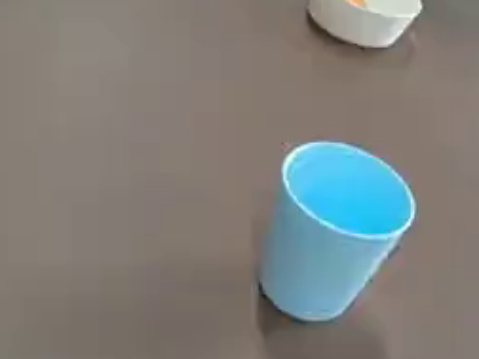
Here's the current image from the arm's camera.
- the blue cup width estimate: 6.5 cm
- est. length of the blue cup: 10.3 cm
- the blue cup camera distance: 37.2 cm
